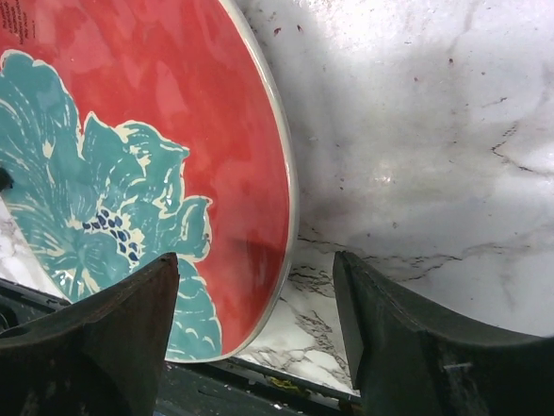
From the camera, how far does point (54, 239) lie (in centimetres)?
23.5

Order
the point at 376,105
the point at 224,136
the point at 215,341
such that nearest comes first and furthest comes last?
1. the point at 376,105
2. the point at 224,136
3. the point at 215,341

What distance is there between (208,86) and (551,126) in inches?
4.54

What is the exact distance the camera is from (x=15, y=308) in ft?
1.179

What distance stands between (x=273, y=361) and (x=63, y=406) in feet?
0.483

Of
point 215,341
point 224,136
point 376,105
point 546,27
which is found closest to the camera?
point 546,27

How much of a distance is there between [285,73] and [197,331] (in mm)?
131

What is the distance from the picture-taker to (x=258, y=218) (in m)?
0.150

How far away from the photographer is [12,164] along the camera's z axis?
225 mm

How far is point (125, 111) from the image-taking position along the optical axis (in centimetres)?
17.5

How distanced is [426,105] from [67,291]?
233mm

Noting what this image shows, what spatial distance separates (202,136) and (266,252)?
0.056 meters

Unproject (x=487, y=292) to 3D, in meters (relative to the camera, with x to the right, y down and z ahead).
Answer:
(0.076, 0.030, 0.132)

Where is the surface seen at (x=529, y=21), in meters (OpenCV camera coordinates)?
(0.069, -0.051, 0.102)

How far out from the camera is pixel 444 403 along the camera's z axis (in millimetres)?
60

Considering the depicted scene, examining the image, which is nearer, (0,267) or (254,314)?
(254,314)

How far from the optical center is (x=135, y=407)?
9.9cm

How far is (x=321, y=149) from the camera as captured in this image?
0.474ft

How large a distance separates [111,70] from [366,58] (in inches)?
4.62

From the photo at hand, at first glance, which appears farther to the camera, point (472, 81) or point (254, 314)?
point (254, 314)

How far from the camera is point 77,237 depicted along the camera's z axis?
0.228 m

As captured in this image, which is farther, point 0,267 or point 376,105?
point 0,267

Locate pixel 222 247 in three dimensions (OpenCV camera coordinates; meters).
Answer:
(-0.025, 0.018, 0.170)
